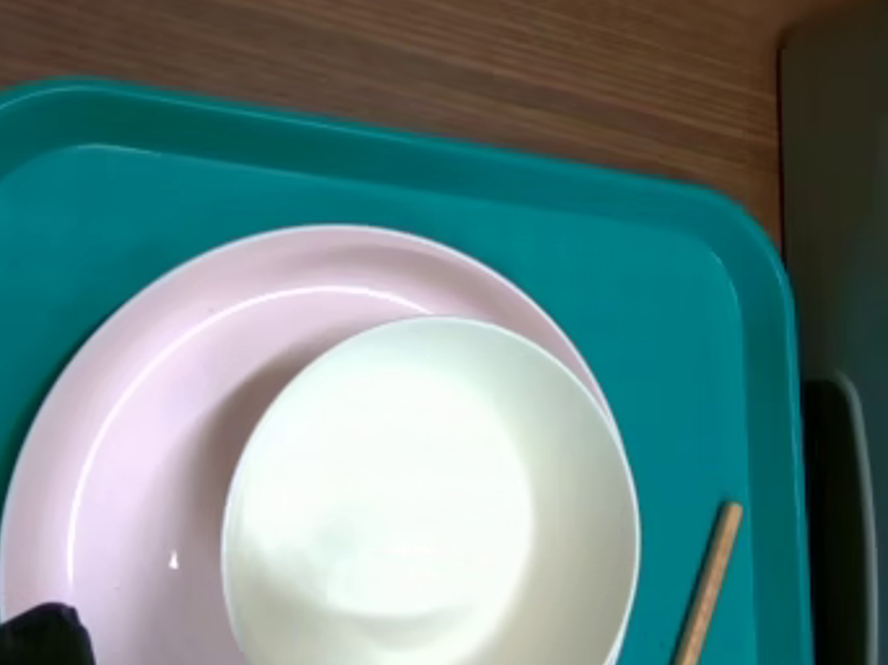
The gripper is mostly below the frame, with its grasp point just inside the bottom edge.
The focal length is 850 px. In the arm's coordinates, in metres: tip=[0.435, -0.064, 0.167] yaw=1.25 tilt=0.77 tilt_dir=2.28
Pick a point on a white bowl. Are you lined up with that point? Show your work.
White bowl: pixel (432, 518)
Spot straight below the gripper: (242, 565)
Error right in the image: about 0.061 m
Error up in the image: about 0.013 m
Image right, in the arm's axes = (cos(yaw), sin(yaw)) = (cos(1.25), sin(1.25)) = (0.315, 0.949)
Image up, in the arm's axes = (-sin(yaw), cos(yaw)) = (-0.949, 0.315)
Move = error right * image right + error up * image up = 0.061 * (0.315, 0.949) + 0.013 * (-0.949, 0.315) = (0.007, 0.062) m
Goal = tip + move = (0.435, -0.064) + (0.007, 0.062) = (0.442, -0.002) m
Distance to move = sqrt(0.007^2 + 0.062^2) = 0.062 m
Lined up (within 0.02 m)? 0.062 >= 0.02, so no
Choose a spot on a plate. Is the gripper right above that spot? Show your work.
Plate: pixel (172, 377)
Spot straight below the gripper: (242, 565)
Error right in the image: about -0.020 m
Error up in the image: about 0.051 m
Image right, in the arm's axes = (cos(yaw), sin(yaw)) = (cos(1.25), sin(1.25)) = (0.315, 0.949)
Image up, in the arm's axes = (-sin(yaw), cos(yaw)) = (-0.949, 0.315)
Move = error right * image right + error up * image up = -0.020 * (0.315, 0.949) + 0.051 * (-0.949, 0.315) = (-0.055, -0.003) m
Goal = tip + move = (0.435, -0.064) + (-0.055, -0.003) = (0.380, -0.067) m
Distance to move = sqrt((-0.055)^2 + (-0.003)^2) = 0.055 m
Lined up (within 0.02 m)? 0.055 >= 0.02, so no
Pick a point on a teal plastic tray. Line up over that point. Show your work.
Teal plastic tray: pixel (86, 180)
Spot straight below the gripper: (242, 565)
Error right in the image: about -0.046 m
Error up in the image: about 0.108 m
Image right, in the arm's axes = (cos(yaw), sin(yaw)) = (cos(1.25), sin(1.25)) = (0.315, 0.949)
Image up, in the arm's axes = (-sin(yaw), cos(yaw)) = (-0.949, 0.315)
Move = error right * image right + error up * image up = -0.046 * (0.315, 0.949) + 0.108 * (-0.949, 0.315) = (-0.117, -0.010) m
Goal = tip + move = (0.435, -0.064) + (-0.117, -0.010) = (0.318, -0.074) m
Distance to move = sqrt((-0.117)^2 + (-0.010)^2) = 0.117 m
Lined up before moving (within 0.02 m)? 0.117 >= 0.02, so no
